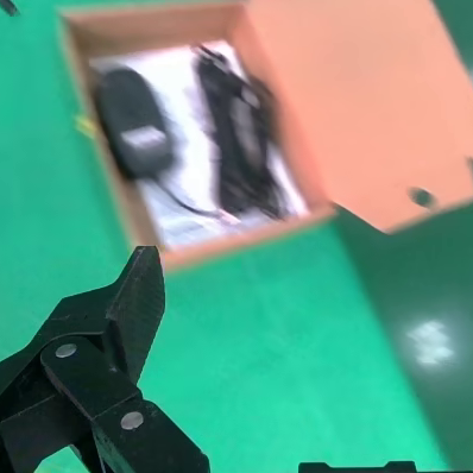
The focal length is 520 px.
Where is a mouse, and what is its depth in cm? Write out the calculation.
Pixel: (139, 139)
Edges: (113, 70), (154, 177)
Apparent size = sqrt((154 - 113)**2 + (177 - 70)**2) = 115 px
Physical size ~ 10.6 cm
Depth = focal length * physical size / apparent size = 520 * 10.6 / 115 = 47.9 cm
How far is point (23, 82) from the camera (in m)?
0.459
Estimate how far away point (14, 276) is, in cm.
40.6
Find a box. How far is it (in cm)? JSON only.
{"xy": [332, 29], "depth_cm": 52.9}
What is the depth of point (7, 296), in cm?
39.9
